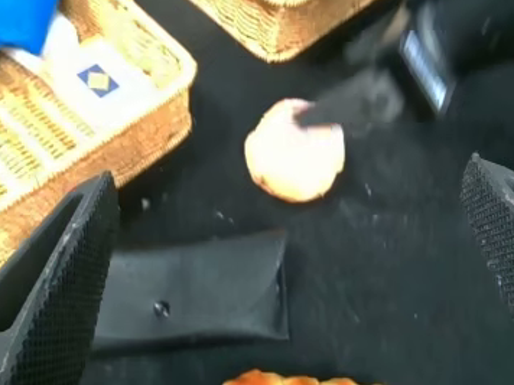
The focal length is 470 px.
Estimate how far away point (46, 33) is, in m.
0.360
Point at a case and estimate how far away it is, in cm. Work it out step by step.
Pixel: (186, 289)
Edge pixels: (186, 245), (192, 342)
Size in the image = √((192 − 186)² + (342 − 245)²) = 97 px
Real size ≈ 6.0 cm
Depth = focal length × real size ÷ size in the image = 470 × 6.0 ÷ 97 = 29.1 cm
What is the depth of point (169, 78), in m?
0.361
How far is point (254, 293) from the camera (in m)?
0.298
